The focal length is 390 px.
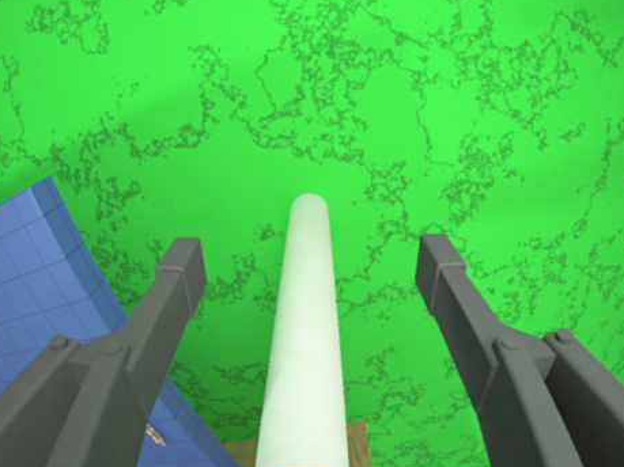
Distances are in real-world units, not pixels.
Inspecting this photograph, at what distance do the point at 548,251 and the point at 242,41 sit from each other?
0.992 meters

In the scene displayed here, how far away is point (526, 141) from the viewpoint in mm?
856

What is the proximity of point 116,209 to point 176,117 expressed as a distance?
0.307m

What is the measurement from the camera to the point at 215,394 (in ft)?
4.009

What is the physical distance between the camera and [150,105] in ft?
2.707

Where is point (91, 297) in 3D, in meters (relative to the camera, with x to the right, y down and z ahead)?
(-0.155, 0.047, 0.241)

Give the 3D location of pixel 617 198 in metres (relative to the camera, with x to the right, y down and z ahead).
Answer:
(0.924, -0.095, 0.916)

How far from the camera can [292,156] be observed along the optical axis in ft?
2.892

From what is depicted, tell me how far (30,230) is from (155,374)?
203 millimetres

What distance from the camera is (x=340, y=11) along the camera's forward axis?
2.431ft

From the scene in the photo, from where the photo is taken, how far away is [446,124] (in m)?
0.845

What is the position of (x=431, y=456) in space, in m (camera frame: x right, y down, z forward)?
(0.505, 0.947, 1.403)

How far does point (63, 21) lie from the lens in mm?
722

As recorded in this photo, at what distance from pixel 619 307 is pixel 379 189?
3.431 feet

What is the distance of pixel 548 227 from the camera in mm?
956

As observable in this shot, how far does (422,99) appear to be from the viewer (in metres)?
0.822
